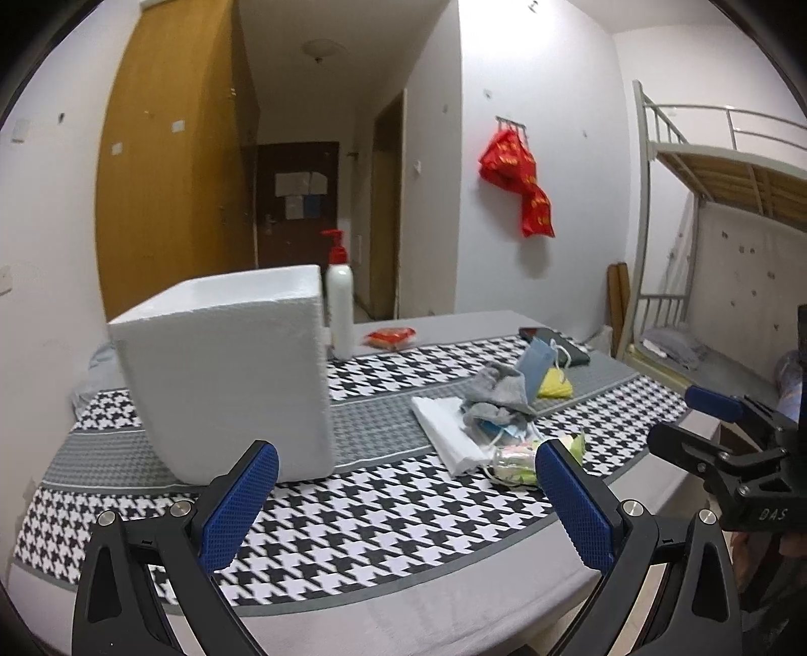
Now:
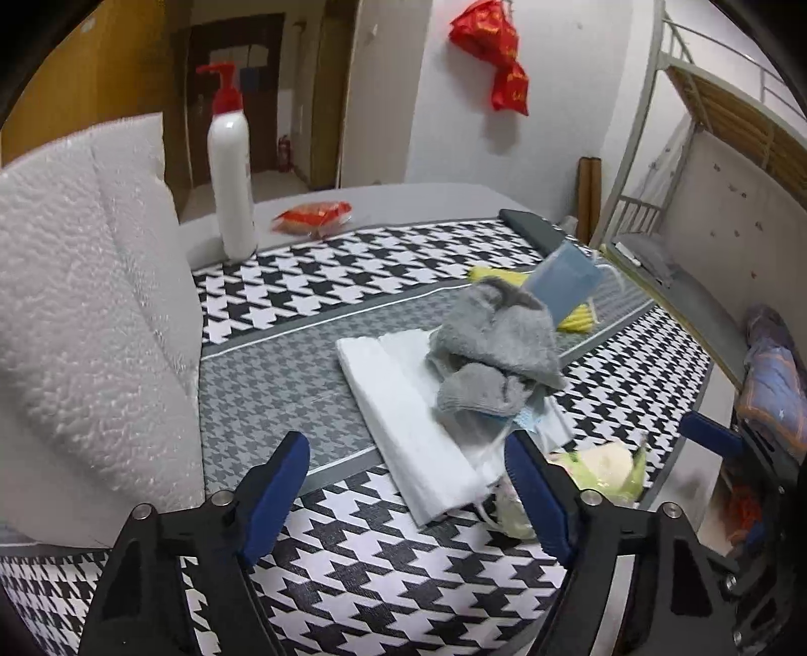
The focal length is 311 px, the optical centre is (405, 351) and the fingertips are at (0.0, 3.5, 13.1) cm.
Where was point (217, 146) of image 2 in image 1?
[334, 285]
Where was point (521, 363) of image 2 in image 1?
[507, 400]
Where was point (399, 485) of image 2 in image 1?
[442, 458]
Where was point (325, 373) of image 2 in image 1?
[404, 415]
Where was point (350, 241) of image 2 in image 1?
[415, 354]
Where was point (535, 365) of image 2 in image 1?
[514, 400]
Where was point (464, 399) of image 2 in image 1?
[474, 414]
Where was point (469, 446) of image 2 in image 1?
[481, 443]
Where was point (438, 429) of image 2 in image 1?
[463, 434]
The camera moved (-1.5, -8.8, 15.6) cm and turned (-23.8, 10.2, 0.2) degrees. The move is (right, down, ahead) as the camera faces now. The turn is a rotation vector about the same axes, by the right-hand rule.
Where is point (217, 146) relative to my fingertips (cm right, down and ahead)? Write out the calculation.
Match in image 1: (334, 285)
Lens distortion: too large to triangulate
Estimated depth ~ 18.0 cm
Right of the camera ~ -15.6 cm
Down from the camera ~ -17.0 cm
From the fingertips = (right, down, depth) - fingertips = (-15.6, -17.0, 18.0) - (0.0, 3.5, 13.1) = (-15.6, -20.5, 4.9) cm
Between the fingers? no
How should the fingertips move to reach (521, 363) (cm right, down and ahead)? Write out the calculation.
Match in image 1: (507, 400)
Lens distortion: small
With the camera's turn undone = (507, 400) rotated by (23.8, -10.2, -0.2) degrees = (449, 269)
Shift in y = 269 - 363 = -94 px
Pixels from centre = 269 - 351 = -82 px
Depth = (focal length * move down - pixels from centre * move ahead) / shift = (311 * (-8.8) - (-82) * 15.6) / (-94) = (-2736.8 - (-1279.2)) / (-94) = -1457.6 / (-94) = 15.5 cm
Right of the camera ~ 6.1 cm
Down from the camera ~ 0.6 cm
From the fingertips = (right, down, depth) - fingertips = (6.1, 0.6, 15.5) - (0.0, 3.5, 13.1) = (6.1, -2.9, 2.4) cm
Between the fingers? no
